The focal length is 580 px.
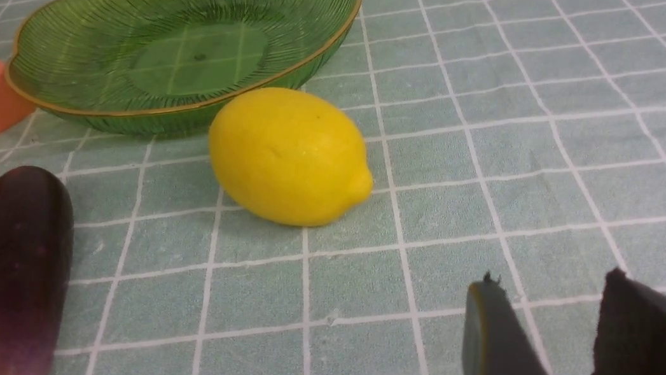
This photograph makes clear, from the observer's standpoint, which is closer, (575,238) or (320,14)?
(575,238)

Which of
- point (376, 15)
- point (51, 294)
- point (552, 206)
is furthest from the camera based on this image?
point (376, 15)

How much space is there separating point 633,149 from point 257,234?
0.680 ft

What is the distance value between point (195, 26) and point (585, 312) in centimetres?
37.4

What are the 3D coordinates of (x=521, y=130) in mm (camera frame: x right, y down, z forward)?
(110, -33, 337)

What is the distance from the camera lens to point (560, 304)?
254mm

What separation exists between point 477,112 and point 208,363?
214mm

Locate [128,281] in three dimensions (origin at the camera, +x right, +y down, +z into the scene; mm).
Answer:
(-104, 47, 293)

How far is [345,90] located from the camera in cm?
39.0

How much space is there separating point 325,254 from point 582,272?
0.120 m

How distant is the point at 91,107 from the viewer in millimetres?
402

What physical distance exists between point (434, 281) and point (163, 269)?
0.137 m

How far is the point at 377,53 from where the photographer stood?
0.417 m

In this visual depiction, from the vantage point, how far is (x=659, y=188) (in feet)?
0.959

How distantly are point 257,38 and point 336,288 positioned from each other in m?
0.252

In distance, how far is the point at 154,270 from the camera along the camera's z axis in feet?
0.969

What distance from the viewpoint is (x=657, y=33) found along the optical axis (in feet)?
1.269

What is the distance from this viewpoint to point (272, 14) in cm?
47.5

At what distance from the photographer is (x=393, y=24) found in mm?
445

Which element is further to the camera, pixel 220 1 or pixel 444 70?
pixel 220 1

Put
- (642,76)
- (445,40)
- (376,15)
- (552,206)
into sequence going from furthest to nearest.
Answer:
(376,15), (445,40), (642,76), (552,206)

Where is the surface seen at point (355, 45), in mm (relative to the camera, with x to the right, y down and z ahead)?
(17, -106, 430)

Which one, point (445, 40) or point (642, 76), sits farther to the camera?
point (445, 40)
